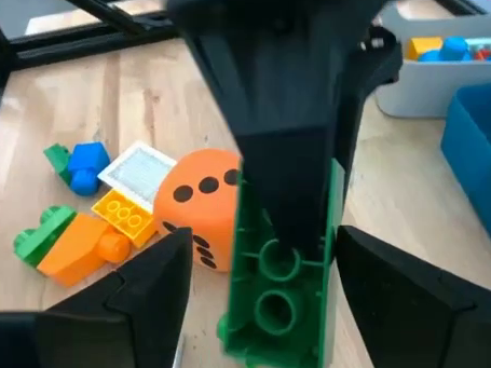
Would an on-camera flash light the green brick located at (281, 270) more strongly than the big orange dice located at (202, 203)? Yes.
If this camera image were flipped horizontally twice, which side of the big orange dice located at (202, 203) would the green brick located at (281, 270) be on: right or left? Right.
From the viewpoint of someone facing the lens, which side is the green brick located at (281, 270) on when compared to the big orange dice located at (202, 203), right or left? Left.
